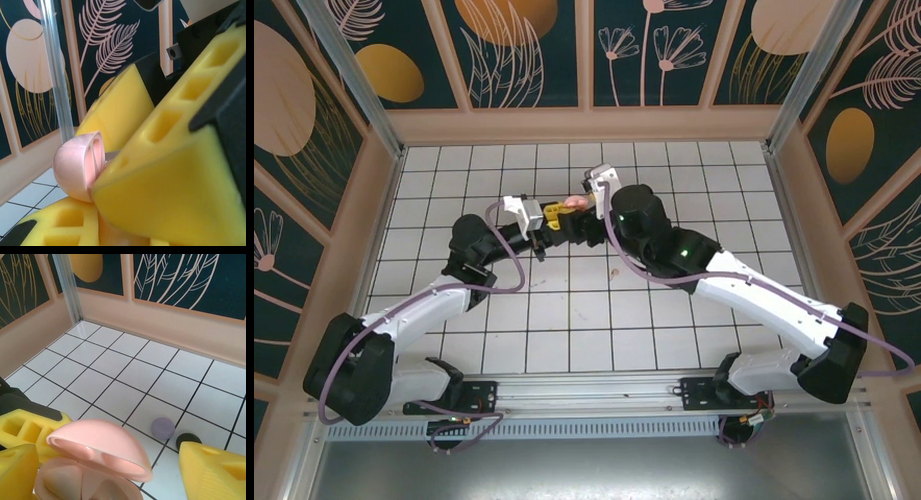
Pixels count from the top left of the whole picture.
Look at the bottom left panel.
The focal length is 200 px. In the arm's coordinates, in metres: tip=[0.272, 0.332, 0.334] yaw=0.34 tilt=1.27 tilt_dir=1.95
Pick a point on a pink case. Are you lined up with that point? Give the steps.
Pink case: at (63, 482)
Spot straight below the gripper: (108, 454)
Offset right in the image ≈ -0.021 m
Offset up in the image ≈ -0.011 m
Image right, in the arm's axes = (cos(yaw), sin(yaw)) = (cos(0.34), sin(0.34)) = (0.943, 0.333)
Image up, in the arm's axes = (-sin(yaw), cos(yaw)) = (-0.333, 0.943)
Move = offset right · image right + offset up · image up = -0.021 · (0.943, 0.333) + (-0.011) · (-0.333, 0.943) = (-0.016, -0.017) m
Target = tip + move = (0.272, 0.332) + (-0.016, -0.017) = (0.256, 0.315) m
Length of the move = √((-0.016)² + (-0.017)²) = 0.023 m
Lined up (within 0.02 m)? 0.023 ≥ 0.02, so no
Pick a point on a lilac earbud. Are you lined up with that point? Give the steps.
Lilac earbud: at (163, 428)
Spot straight below the gripper: (108, 454)
Offset right in the image ≈ 0.081 m
Offset up in the image ≈ 0.198 m
Image right, in the arm's axes = (cos(yaw), sin(yaw)) = (cos(0.34), sin(0.34)) = (0.943, 0.333)
Image up, in the arm's axes = (-sin(yaw), cos(yaw)) = (-0.333, 0.943)
Move = offset right · image right + offset up · image up = 0.081 · (0.943, 0.333) + 0.198 · (-0.333, 0.943) = (0.010, 0.214) m
Target = tip + move = (0.272, 0.332) + (0.010, 0.214) = (0.282, 0.546) m
Length of the move = √(0.010² + 0.214²) = 0.214 m
Lined up (within 0.02 m)? 0.214 ≥ 0.02, so no
